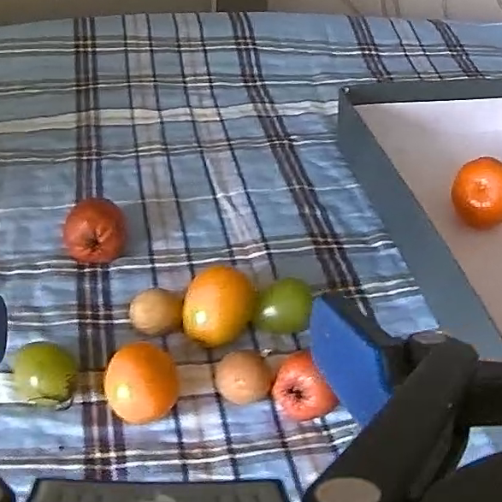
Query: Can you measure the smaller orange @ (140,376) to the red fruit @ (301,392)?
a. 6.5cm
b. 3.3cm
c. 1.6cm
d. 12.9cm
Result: a
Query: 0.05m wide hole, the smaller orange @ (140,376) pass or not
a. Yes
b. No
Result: a
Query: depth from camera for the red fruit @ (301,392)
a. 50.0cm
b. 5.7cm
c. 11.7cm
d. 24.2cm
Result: d
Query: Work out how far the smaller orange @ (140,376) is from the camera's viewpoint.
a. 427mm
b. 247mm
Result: b
